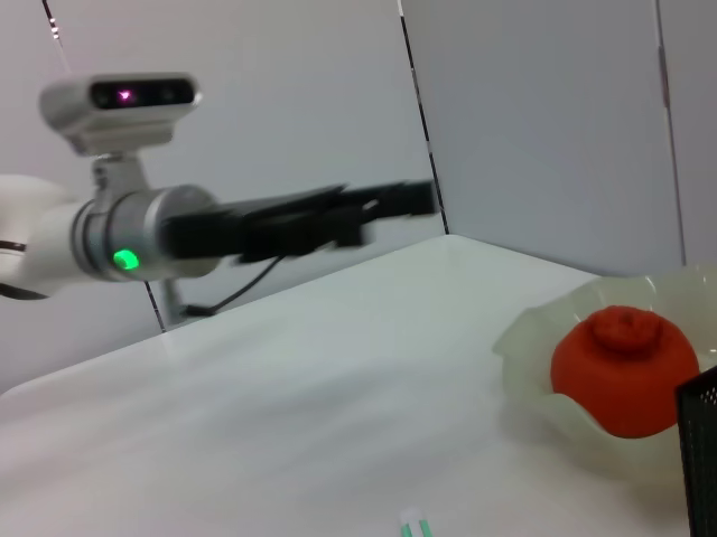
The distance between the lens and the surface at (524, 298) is 674 mm.
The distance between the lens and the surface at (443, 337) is 631 mm.
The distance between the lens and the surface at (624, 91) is 577 mm.
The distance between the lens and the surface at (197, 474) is 505 mm.
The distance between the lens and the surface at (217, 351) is 729 mm.
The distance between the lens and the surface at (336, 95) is 867 mm.
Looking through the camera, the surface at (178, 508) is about 468 mm away.
